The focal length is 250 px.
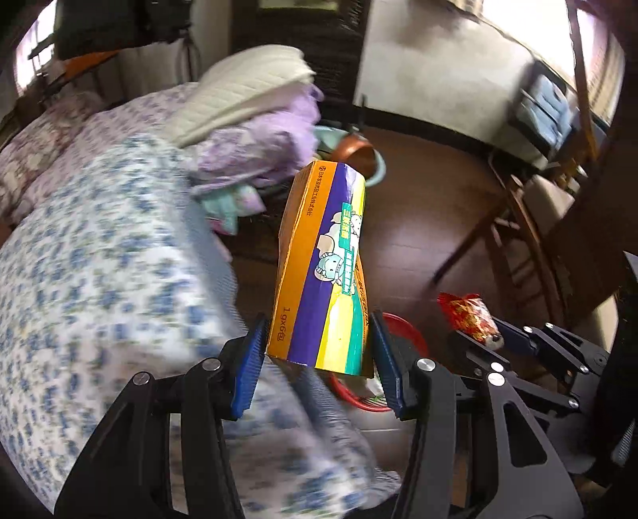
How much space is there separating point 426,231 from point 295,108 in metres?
0.663

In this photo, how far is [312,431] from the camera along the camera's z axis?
0.125 meters

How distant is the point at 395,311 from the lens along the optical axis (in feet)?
2.289

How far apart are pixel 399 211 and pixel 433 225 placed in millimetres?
153

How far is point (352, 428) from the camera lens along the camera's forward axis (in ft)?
0.666

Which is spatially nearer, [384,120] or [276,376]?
[276,376]

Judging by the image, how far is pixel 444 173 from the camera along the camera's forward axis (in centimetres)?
114.3

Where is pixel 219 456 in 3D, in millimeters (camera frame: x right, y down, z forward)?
(-23, 47, 39)

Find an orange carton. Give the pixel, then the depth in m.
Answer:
[319, 272], 0.099 m

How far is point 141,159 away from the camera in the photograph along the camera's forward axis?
23.0 centimetres

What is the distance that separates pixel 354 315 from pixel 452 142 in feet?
5.440

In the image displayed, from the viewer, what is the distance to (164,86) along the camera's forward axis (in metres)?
0.948

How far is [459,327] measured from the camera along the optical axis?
0.483 feet

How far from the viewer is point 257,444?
4.09 inches

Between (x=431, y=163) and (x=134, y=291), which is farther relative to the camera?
(x=431, y=163)

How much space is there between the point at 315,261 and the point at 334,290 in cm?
1.4

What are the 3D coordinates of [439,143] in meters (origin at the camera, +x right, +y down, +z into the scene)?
(0.779, -0.726, 1.338)

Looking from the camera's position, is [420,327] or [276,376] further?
[420,327]
